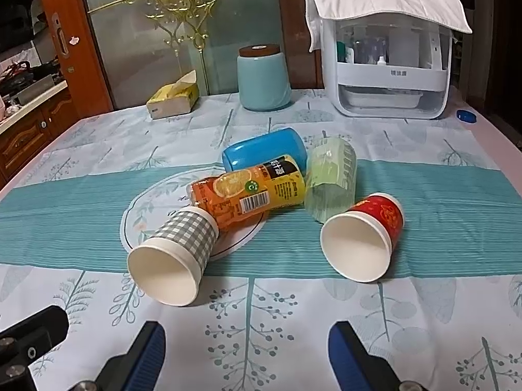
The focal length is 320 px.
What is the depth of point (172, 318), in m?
0.291
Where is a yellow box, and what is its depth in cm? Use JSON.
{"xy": [174, 98], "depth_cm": 65.3}
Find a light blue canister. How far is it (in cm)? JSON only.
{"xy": [264, 87], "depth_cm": 58.8}
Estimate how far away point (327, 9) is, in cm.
39.8
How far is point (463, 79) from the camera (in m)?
2.136
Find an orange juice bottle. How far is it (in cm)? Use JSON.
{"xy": [235, 197], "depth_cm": 33.4}
